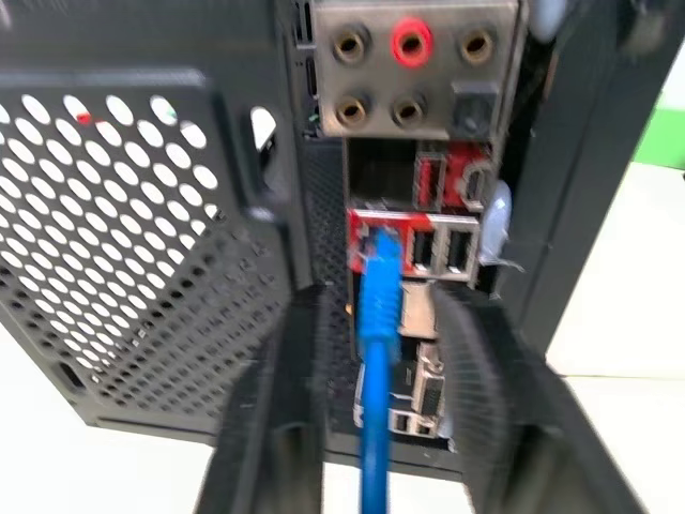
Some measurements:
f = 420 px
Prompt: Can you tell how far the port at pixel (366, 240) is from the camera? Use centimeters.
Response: 11.5cm

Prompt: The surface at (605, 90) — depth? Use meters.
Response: 0.086m

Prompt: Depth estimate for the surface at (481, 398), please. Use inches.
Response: 2.6in

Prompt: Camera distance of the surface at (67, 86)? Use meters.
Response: 0.092m

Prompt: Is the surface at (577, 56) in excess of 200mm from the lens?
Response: no

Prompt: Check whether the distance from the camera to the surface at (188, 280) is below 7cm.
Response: no

